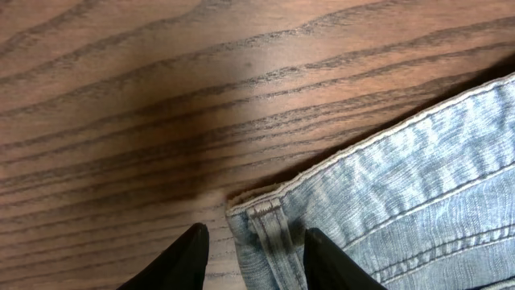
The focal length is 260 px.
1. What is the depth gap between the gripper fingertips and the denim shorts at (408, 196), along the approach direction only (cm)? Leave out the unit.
3
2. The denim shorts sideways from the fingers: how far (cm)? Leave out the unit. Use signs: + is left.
-7
